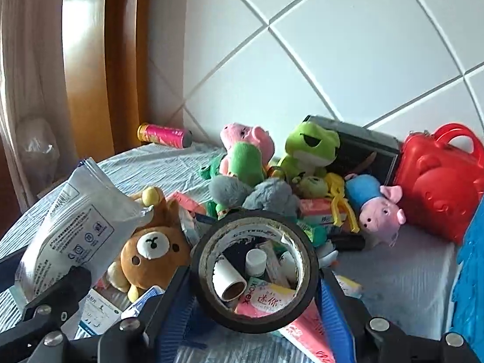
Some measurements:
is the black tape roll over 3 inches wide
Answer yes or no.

no

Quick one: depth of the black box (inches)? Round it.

25

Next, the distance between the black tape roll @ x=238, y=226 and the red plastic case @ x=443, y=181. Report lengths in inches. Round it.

25

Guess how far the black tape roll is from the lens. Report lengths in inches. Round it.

5

